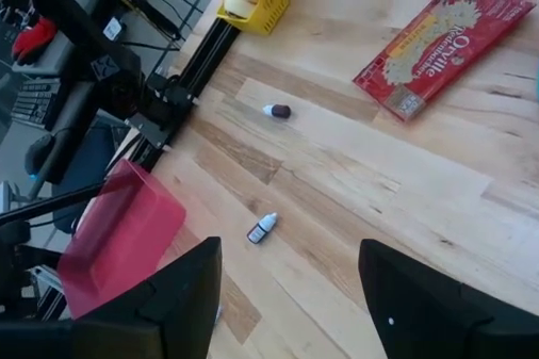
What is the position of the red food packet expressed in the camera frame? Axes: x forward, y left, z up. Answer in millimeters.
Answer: [378, -216, 182]
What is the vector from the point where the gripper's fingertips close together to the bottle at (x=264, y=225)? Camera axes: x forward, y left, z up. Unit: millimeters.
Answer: [339, 5, -22]
